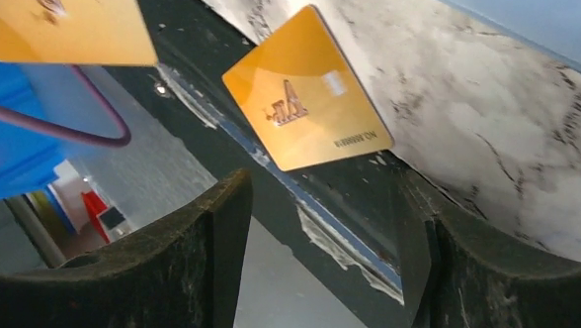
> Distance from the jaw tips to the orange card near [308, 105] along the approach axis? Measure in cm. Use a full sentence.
The axial distance from the jaws to the orange card near [308, 105] is 3.0 cm.
